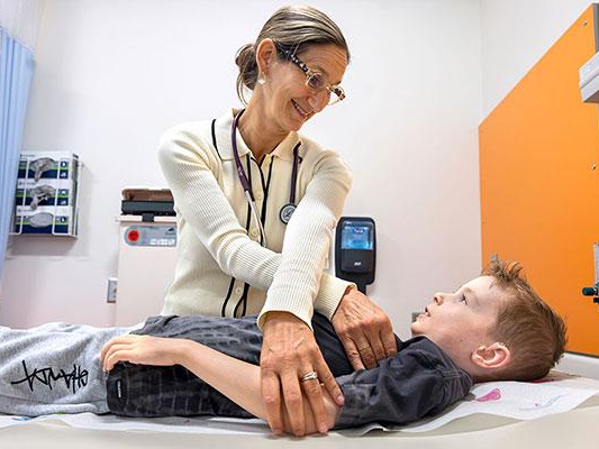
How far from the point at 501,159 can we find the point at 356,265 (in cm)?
86

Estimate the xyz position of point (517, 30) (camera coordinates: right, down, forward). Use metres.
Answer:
(0.99, -0.88, 2.44)

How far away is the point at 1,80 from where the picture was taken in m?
2.63

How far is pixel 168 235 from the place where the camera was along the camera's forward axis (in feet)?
8.71

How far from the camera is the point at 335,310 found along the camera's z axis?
108cm

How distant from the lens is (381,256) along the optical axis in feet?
9.24

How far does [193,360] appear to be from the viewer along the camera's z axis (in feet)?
3.03

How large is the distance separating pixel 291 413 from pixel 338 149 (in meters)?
2.19

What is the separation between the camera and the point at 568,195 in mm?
1835

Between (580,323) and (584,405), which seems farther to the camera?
(580,323)

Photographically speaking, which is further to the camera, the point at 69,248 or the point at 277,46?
the point at 69,248

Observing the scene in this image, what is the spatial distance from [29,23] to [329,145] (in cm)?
173

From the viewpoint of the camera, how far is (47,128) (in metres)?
2.94

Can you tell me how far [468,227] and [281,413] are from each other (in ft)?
7.23

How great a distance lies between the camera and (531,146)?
2203mm

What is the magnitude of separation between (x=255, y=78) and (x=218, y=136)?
198 millimetres

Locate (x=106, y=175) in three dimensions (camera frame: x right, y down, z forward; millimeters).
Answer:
(-1057, -267, 2904)

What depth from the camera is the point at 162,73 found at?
298 cm

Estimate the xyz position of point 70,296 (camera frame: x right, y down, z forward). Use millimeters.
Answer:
(-1222, 386, 2828)

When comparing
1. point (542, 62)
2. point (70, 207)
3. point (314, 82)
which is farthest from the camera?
point (70, 207)

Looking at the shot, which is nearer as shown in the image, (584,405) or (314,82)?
(584,405)

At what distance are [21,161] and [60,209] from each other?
0.34 m

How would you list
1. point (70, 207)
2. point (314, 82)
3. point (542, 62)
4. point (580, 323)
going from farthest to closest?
1. point (70, 207)
2. point (542, 62)
3. point (580, 323)
4. point (314, 82)
